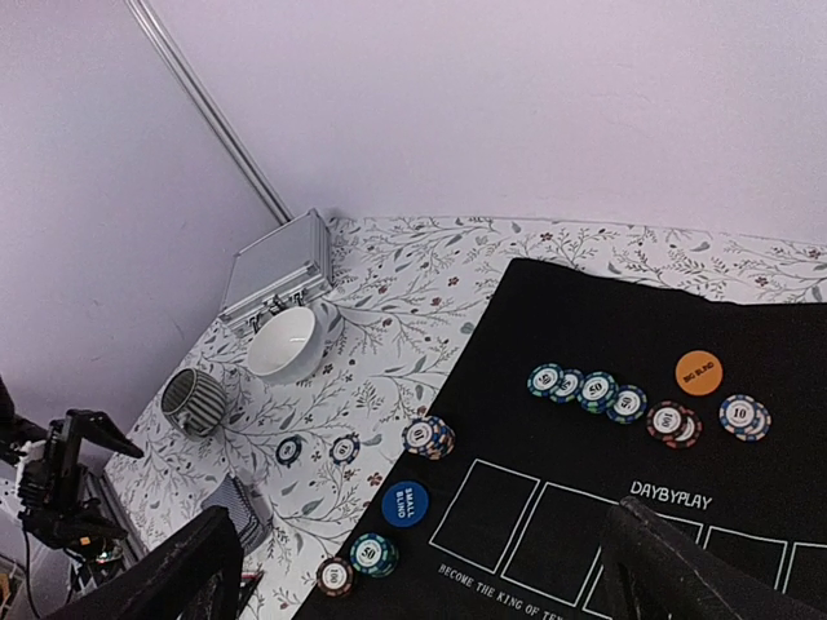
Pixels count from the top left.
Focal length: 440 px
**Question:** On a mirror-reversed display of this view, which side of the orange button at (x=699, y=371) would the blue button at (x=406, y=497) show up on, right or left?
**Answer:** right

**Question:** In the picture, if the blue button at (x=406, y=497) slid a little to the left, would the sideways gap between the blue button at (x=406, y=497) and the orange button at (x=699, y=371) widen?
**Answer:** yes

